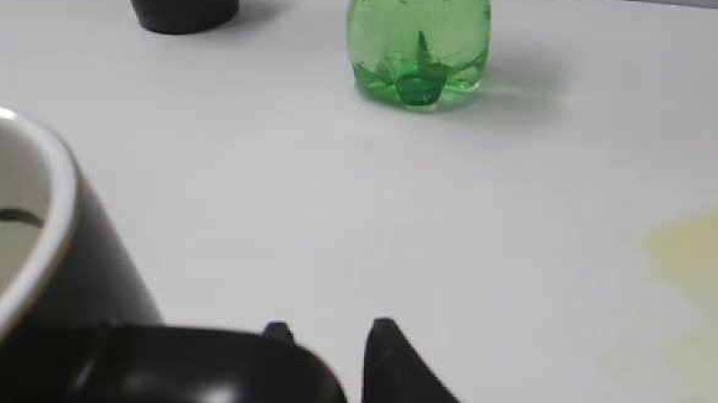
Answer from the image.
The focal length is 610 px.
Input: Does the end effector need a leftward or rightward shift to align with the bottle at column 417, row 24?
Output: Right.
Input: Could you estimate how far the bottle at column 417, row 24 is from the camera, in inches? A rough figure will do.
Output: 9 in.
